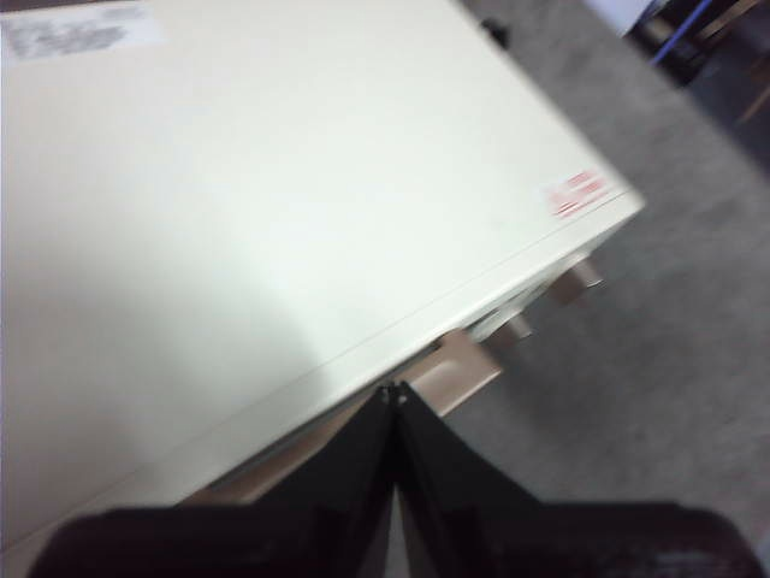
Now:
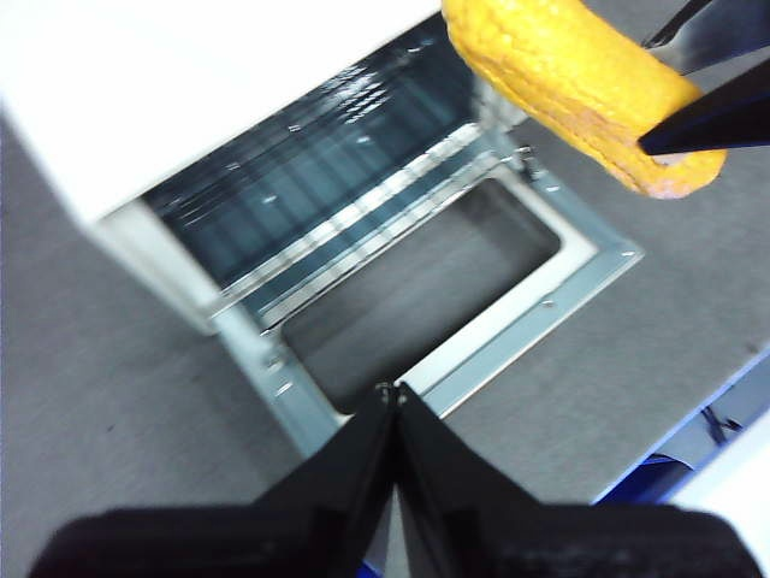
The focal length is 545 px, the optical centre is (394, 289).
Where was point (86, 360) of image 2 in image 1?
out of view
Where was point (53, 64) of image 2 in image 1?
out of view
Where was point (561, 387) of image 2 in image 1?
out of view
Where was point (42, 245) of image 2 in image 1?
out of view
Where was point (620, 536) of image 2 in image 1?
on the gripper
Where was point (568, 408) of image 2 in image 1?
out of view
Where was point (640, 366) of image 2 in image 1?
out of view
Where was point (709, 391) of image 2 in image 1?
out of view
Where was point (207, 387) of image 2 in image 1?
out of view
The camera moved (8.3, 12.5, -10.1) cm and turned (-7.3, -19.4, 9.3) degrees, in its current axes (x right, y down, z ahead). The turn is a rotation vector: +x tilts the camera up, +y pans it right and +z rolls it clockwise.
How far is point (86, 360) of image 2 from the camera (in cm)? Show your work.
Match in image 1: out of view, so can't triangulate
Depth by eye ≈ 45.4 cm
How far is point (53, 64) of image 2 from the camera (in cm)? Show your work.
Match in image 1: out of view, so can't triangulate
Depth by eye ≈ 30.7 cm
